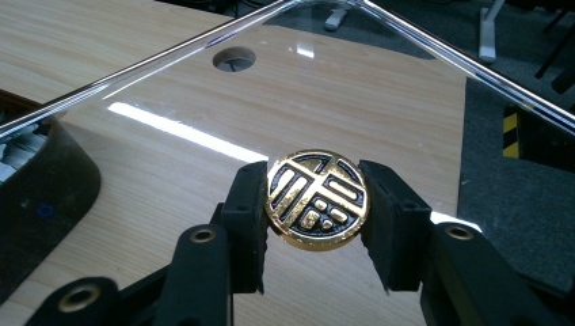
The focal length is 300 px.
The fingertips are 11.0 cm off the table.
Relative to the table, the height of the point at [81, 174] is 2.5 cm.
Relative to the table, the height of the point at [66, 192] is 2.8 cm.
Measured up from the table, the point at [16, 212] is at 4.4 cm.
